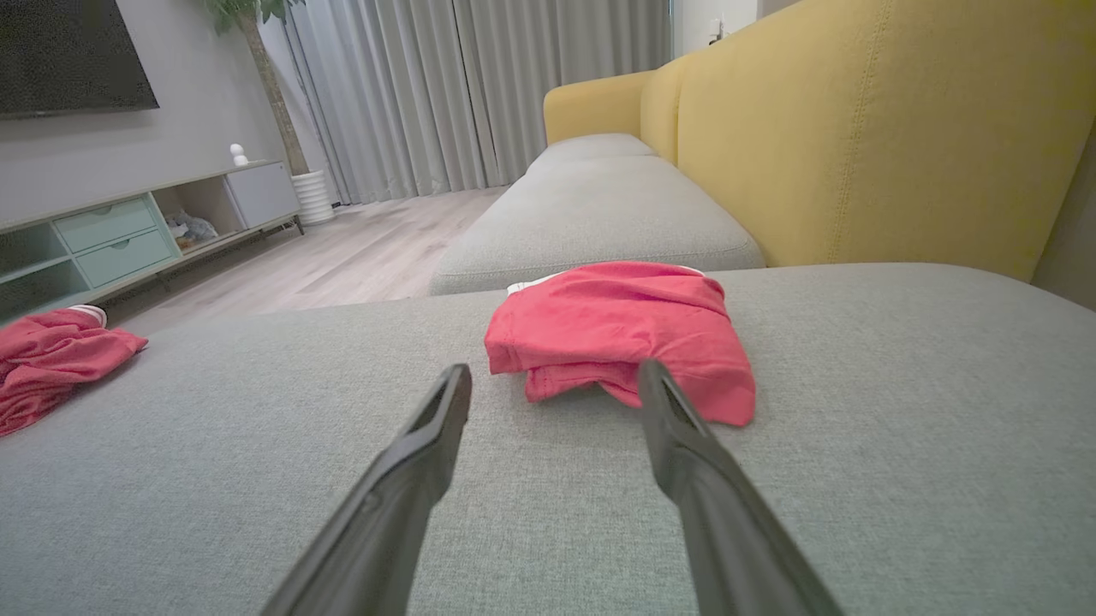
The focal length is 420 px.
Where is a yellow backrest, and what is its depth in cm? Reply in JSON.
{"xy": [884, 116], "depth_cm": 47.3}
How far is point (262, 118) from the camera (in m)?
3.009
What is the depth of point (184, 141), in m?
2.420
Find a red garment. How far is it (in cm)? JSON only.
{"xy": [618, 313], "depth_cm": 26.1}
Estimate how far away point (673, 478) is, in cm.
8.1
